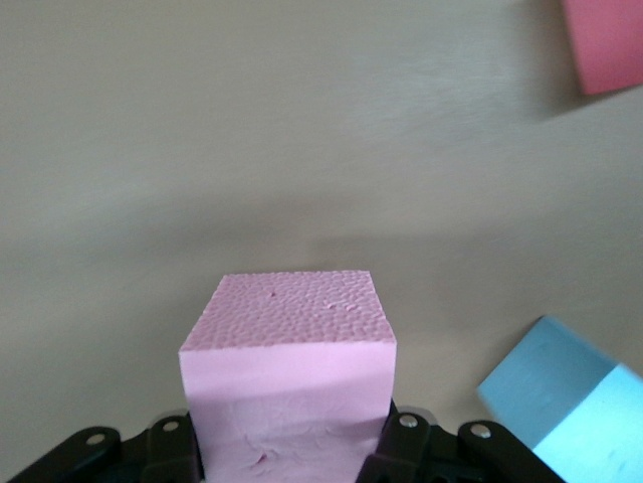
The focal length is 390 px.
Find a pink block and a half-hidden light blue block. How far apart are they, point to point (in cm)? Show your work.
Pink block: at (286, 356), depth ≈ 10.3 cm
Half-hidden light blue block: at (553, 369), depth ≈ 19.5 cm
Offset across the image ≈ 13.0 cm
Depth offset = 19.5 − 10.3 = 9.2 cm
Straight-line distance = √(offset across the image² + depth offset²) = √(13.0² + 9.2²) = 15.9 cm
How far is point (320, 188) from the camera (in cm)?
21.2
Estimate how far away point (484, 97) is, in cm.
20.2
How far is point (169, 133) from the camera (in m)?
0.206
